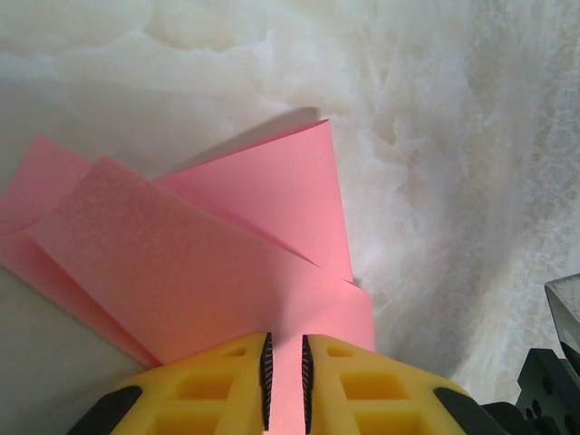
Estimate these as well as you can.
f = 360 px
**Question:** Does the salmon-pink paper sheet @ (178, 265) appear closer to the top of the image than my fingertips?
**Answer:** yes

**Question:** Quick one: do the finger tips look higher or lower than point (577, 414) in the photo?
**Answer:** higher

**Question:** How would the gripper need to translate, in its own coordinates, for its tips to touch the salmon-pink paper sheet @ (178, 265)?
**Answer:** 0.9 inches to the left, 1.2 inches up, 0.3 inches back

